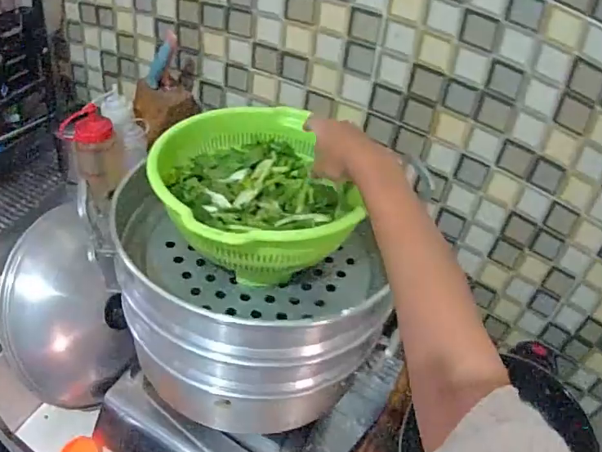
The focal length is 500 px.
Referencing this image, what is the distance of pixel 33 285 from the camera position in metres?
0.631

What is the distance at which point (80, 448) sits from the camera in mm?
691

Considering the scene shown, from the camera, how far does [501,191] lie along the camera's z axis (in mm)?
700

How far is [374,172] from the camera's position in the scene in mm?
414

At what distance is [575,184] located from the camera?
0.631 m

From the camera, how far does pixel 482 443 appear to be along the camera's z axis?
0.233 metres
